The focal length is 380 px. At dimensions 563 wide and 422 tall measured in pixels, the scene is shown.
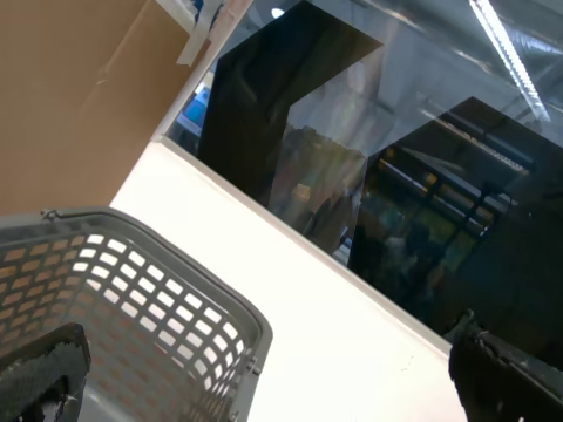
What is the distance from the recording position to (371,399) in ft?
2.401

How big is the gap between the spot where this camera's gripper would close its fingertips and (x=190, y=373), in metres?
0.505

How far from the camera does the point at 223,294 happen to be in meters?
0.535

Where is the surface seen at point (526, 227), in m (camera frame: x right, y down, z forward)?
(0.475, 0.033, 0.753)

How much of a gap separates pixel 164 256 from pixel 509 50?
765mm

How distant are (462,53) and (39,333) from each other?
908mm

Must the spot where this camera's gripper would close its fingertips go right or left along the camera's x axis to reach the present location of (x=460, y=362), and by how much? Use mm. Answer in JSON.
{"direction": "right", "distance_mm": 48}

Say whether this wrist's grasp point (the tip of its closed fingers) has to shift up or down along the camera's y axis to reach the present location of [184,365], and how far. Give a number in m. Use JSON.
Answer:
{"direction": "down", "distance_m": 0.190}

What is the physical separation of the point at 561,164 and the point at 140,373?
84.0cm

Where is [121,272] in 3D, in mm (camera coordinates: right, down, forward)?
(-236, 91, 551)

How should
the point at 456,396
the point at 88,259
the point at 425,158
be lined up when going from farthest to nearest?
1. the point at 425,158
2. the point at 456,396
3. the point at 88,259

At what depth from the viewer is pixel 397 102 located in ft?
2.630

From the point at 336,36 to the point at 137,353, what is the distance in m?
0.728

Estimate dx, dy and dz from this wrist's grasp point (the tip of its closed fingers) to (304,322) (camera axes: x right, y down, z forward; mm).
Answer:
(49, 190, 669)

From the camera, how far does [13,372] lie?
6.8cm

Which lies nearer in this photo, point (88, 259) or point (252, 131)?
point (88, 259)

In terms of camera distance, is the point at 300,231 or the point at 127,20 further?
the point at 300,231

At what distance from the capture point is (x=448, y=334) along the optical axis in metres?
0.766

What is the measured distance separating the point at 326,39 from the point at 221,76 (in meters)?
0.249

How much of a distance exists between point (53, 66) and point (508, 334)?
91.7cm

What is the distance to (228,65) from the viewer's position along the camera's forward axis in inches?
34.16

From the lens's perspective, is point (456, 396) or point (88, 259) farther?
point (456, 396)

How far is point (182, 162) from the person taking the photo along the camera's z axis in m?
0.837

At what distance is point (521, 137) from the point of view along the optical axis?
76.0 cm

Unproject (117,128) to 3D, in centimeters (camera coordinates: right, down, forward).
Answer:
(-31.6, -15.9, 72.0)

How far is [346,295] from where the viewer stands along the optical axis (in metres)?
0.751

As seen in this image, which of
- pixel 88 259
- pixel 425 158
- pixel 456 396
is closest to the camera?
pixel 88 259
